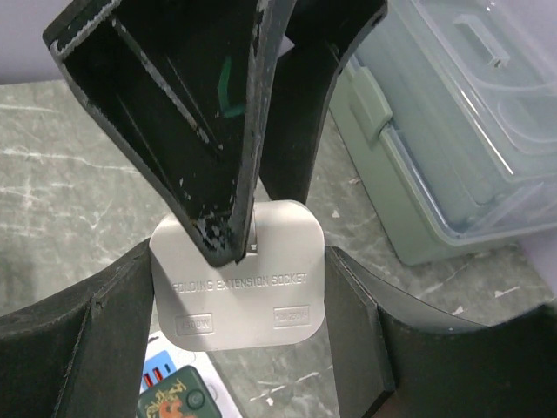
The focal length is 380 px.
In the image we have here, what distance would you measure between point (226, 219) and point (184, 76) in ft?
0.15

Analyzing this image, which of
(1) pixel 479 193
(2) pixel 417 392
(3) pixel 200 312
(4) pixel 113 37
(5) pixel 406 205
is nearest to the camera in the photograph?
(2) pixel 417 392

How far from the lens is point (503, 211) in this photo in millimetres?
404

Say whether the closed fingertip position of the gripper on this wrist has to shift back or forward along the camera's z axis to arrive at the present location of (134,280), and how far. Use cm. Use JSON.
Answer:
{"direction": "back", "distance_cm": 3.6}

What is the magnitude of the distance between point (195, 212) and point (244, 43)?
0.05 m

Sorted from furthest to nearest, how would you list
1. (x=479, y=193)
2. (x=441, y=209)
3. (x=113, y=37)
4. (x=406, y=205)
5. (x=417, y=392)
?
(x=406, y=205), (x=441, y=209), (x=479, y=193), (x=113, y=37), (x=417, y=392)

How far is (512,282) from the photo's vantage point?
0.56 m

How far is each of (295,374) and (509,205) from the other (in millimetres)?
289

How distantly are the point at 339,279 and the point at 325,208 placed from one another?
1.415 feet

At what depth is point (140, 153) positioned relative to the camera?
0.12 metres

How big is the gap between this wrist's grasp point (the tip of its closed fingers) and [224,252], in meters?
0.03

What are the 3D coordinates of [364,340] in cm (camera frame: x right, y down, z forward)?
(2.0, 3.1, 9.2)

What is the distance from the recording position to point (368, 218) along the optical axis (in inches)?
21.84

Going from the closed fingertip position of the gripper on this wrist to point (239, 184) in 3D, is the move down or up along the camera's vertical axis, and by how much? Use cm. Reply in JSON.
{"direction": "up", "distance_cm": 2.6}

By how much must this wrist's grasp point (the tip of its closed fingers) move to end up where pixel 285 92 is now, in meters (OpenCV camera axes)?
(0.017, -0.080, 0.054)

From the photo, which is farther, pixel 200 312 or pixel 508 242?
pixel 508 242

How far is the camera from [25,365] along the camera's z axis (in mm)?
59

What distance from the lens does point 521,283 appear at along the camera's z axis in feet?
1.85

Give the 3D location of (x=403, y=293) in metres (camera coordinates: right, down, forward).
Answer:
(0.031, 0.021, 0.097)

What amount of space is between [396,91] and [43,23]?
0.48 meters

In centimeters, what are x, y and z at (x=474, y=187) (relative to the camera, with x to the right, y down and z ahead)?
(20.2, -2.2, 39.9)

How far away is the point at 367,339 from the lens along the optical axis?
88mm

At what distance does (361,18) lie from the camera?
0.616 feet

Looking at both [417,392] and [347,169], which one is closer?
[417,392]

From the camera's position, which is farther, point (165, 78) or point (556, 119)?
point (556, 119)

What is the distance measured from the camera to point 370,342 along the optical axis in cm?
8.6

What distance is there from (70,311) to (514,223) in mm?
482
